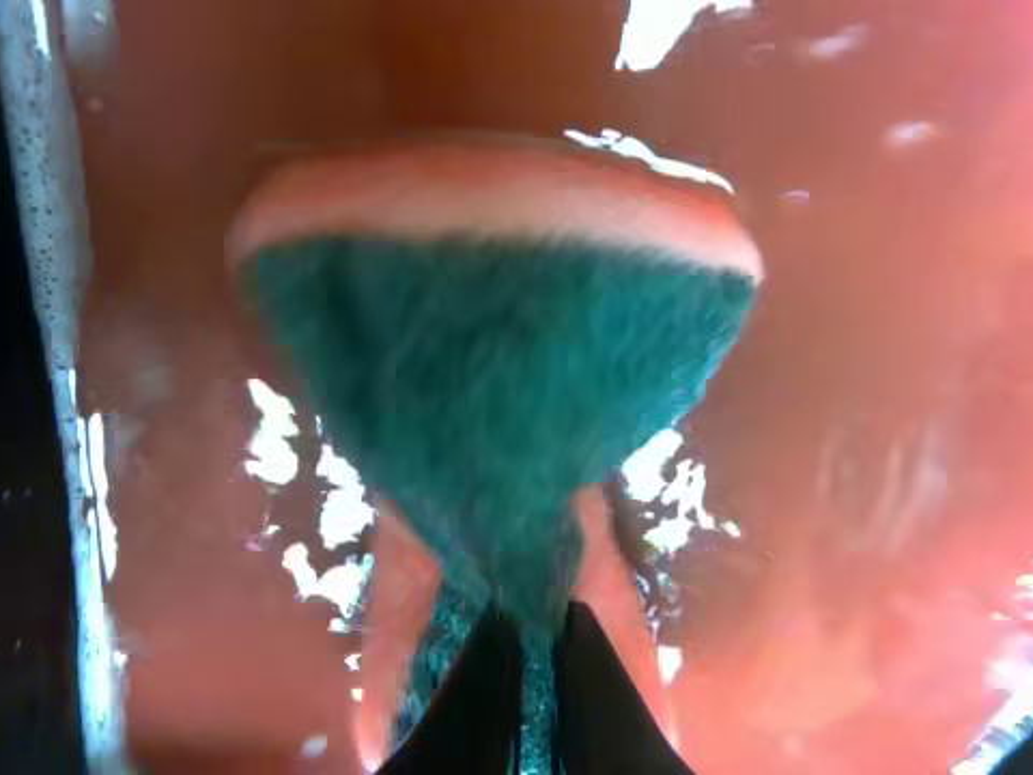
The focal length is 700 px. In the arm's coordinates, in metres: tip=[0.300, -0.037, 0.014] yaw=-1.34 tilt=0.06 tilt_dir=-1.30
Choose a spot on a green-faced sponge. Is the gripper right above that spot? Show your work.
Green-faced sponge: at (489, 369)
Spot straight below the gripper: (525, 561)
Gap right in the picture ≈ -0.005 m
Gap up in the picture ≈ 0.036 m
Picture right, in the arm's axes = (cos(yaw), sin(yaw)) = (cos(-1.34), sin(-1.34)) = (0.229, -0.973)
Picture up, in the arm's axes = (-sin(yaw), cos(yaw)) = (0.973, 0.229)
Move = gap right * picture right + gap up * picture up = -0.005 * (0.229, -0.973) + 0.036 * (0.973, 0.229) = (0.034, 0.013) m
Target = tip + move = (0.300, -0.037) + (0.034, 0.013) = (0.334, -0.024) m
Length of the move = sqrt(0.034^2 + 0.013^2) = 0.036 m
Lined up (within 0.02 m)? 0.036 >= 0.02, so no
